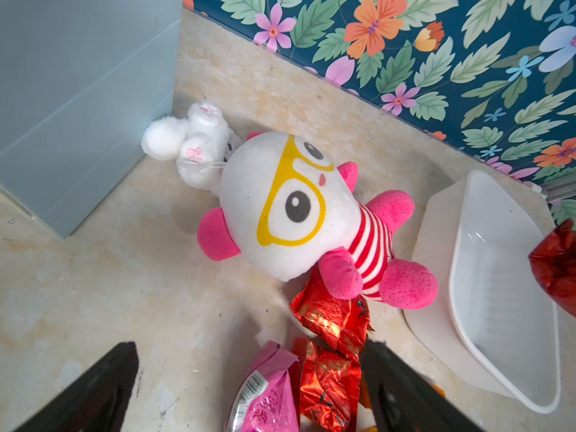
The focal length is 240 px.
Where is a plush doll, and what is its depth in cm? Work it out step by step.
Position in the image: (197, 140)
Edge pixels: (177, 167), (220, 110)
Size in pixels = sqrt((220 - 177)**2 + (167 - 110)**2) = 71 px
Physical size ~ 6.1 cm
Depth = focal length * physical size / size in pixels = 240 * 6.1 / 71 = 20.6 cm
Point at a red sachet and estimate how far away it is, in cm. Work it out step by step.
Position in the image: (336, 318)
Edge pixels: (300, 292), (366, 334)
Size in pixels = sqrt((366 - 300)**2 + (334 - 292)**2) = 78 px
Physical size ~ 6.7 cm
Depth = focal length * physical size / size in pixels = 240 * 6.7 / 78 = 20.6 cm
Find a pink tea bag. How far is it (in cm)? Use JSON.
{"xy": [262, 411], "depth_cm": 16.8}
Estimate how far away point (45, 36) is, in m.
0.085
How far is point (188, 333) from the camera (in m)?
0.196
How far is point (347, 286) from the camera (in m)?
0.179
